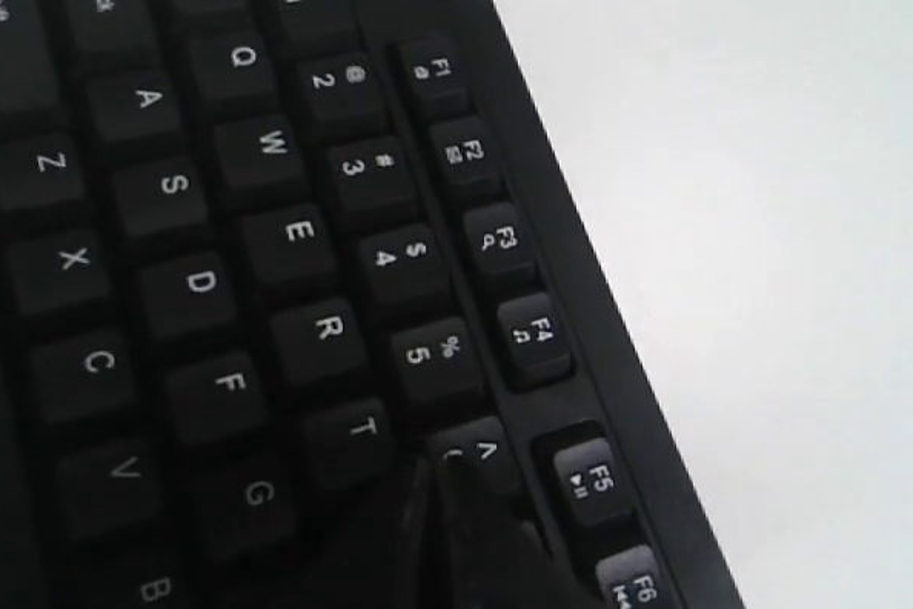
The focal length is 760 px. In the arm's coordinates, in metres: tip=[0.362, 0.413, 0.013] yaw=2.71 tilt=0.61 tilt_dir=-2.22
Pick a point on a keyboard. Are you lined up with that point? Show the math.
Keyboard: pixel (260, 246)
Going straight down, the gripper lands at: (424, 549)
Error right in the image ≈ -0.030 m
Error up in the image ≈ 0.051 m
Image right, in the arm's axes = (cos(yaw), sin(yaw)) = (cos(2.71), sin(2.71)) = (-0.908, 0.418)
Image up, in the arm's axes = (-sin(yaw), cos(yaw)) = (-0.418, -0.908)
Move = error right · image right + error up · image up = -0.030 · (-0.908, 0.418) + 0.051 · (-0.418, -0.908) = (0.006, -0.059) m
New position = tip + move = (0.362, 0.413) + (0.006, -0.059) = (0.368, 0.354) m
Length of the move = √(0.006² + (-0.059)²) = 0.059 m
Lined up (within 0.02 m)? 0.059 ≥ 0.02, so no
